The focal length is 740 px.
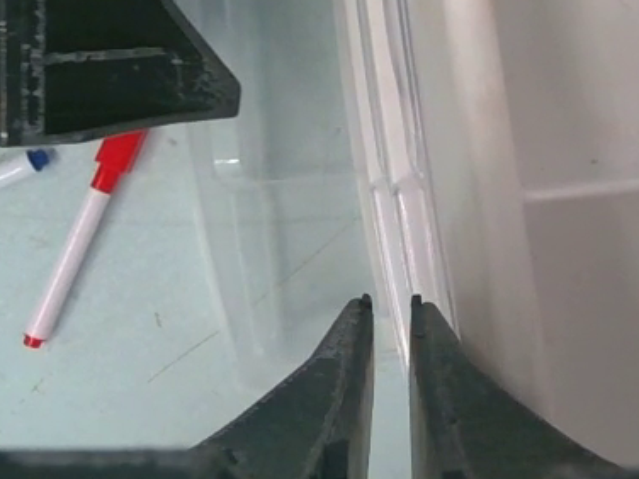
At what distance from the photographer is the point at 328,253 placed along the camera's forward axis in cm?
32.3

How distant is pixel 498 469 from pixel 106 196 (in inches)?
10.56

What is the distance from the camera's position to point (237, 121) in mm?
318

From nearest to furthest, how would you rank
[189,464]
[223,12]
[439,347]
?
[189,464], [439,347], [223,12]

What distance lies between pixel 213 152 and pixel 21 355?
0.388ft

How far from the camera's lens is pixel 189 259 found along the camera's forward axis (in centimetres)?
32.3

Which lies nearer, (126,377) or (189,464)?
(189,464)

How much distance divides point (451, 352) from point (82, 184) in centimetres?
24.4

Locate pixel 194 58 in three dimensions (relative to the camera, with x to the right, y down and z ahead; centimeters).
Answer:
(-4.0, -5.9, 24.2)

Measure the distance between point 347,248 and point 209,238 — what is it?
5.9cm

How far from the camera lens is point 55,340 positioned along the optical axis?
32.4cm

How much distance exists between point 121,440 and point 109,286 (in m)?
0.068

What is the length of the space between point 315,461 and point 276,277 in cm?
25.2

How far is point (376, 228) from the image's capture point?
319mm

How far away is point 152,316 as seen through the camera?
0.324 meters

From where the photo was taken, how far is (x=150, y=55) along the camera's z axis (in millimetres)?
231

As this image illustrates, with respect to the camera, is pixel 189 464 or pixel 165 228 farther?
pixel 165 228

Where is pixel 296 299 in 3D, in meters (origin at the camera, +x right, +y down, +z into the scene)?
(-0.009, 0.026, 0.325)

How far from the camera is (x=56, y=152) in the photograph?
1.045 feet

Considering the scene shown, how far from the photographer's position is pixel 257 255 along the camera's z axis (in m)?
0.323

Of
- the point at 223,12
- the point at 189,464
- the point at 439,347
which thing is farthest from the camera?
the point at 223,12

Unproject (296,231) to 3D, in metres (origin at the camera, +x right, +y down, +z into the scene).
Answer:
(-0.009, -0.003, 0.322)
